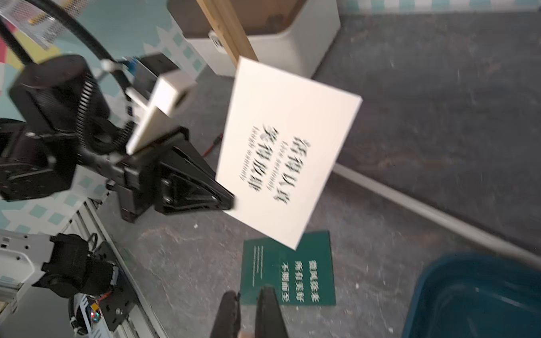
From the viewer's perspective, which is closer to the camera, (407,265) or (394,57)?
(407,265)

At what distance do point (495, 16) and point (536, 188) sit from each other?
288 millimetres

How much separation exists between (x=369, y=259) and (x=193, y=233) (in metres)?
0.31

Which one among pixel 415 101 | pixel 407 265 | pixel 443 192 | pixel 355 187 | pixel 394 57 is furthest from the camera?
pixel 394 57

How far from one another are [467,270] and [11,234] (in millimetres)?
609

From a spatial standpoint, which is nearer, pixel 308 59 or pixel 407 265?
pixel 407 265

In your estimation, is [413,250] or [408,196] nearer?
[413,250]

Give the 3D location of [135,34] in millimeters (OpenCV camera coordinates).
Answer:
(-377, -350, 702)

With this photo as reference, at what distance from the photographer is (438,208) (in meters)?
0.37

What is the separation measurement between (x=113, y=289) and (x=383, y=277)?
0.49 meters

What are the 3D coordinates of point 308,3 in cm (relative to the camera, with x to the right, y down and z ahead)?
(6.5, -27.8, 48.3)

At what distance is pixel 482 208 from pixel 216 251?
0.38 metres

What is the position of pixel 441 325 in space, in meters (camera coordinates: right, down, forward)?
(0.178, 0.154, 0.308)

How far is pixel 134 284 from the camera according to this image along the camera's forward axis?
51.0 centimetres

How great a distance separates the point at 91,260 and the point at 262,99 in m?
0.49

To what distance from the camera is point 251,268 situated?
42.8cm

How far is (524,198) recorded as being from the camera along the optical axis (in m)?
0.34

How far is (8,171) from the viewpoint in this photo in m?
0.25

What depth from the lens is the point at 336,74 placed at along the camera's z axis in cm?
55.3

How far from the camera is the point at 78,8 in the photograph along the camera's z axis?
488 mm

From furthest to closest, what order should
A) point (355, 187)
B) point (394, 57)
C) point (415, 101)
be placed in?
point (394, 57), point (415, 101), point (355, 187)

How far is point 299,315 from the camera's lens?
1.217 ft

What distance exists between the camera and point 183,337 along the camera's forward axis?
417mm
